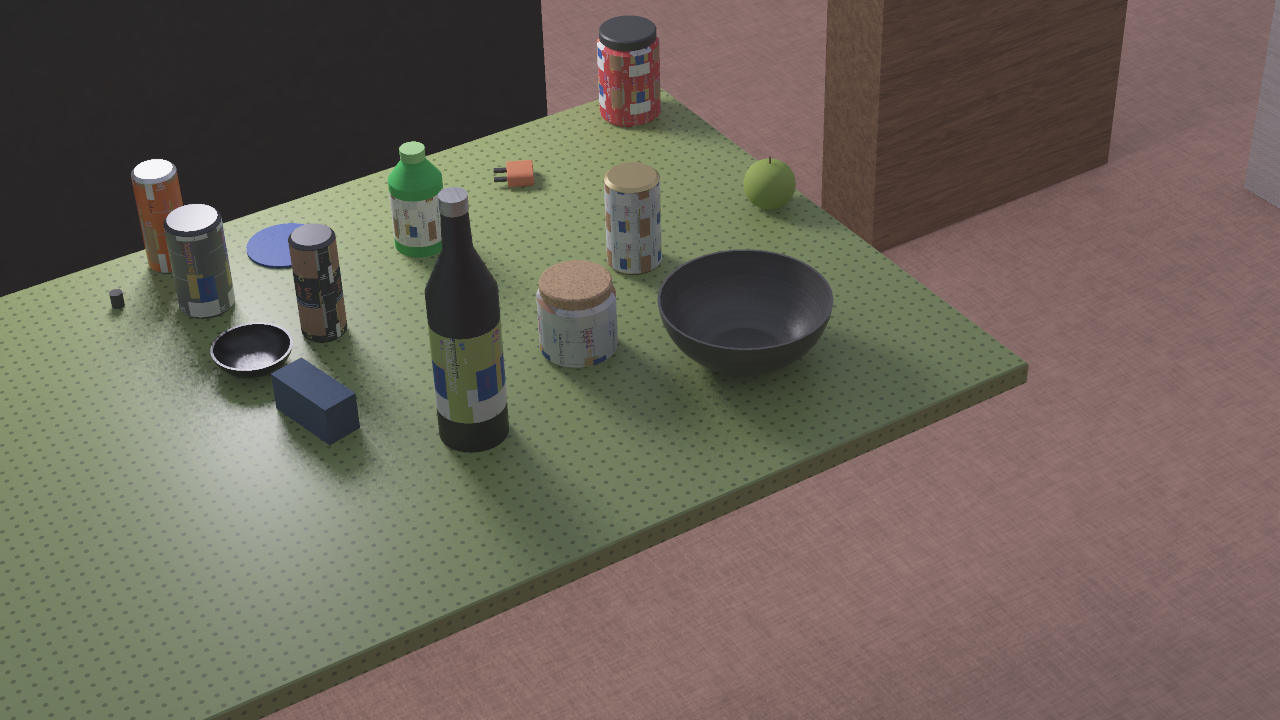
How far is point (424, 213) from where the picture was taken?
99.80 inches

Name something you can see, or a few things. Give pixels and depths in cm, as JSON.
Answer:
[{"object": "jar", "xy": [629, 71], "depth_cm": 275.1}, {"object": "can", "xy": [318, 282], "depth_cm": 237.9}]

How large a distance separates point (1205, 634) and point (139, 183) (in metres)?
1.727

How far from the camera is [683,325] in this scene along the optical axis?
240.3cm

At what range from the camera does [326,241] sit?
2360mm

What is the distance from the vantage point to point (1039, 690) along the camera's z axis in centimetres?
311.4

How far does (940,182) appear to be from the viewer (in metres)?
4.040

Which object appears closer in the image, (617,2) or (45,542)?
(45,542)

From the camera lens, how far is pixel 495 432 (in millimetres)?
2261

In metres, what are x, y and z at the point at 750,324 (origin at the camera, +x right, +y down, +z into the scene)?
(0.127, -0.041, 2.431)

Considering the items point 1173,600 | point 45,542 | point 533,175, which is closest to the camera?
point 45,542

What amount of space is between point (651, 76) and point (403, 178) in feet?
1.377

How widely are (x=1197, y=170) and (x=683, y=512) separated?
240.7cm

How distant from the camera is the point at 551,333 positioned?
2357mm

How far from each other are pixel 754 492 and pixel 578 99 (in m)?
2.450

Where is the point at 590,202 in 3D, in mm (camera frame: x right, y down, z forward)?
(-62, -198, 2661)

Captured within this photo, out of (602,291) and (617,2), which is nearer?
(602,291)

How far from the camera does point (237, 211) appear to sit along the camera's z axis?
304.4 cm
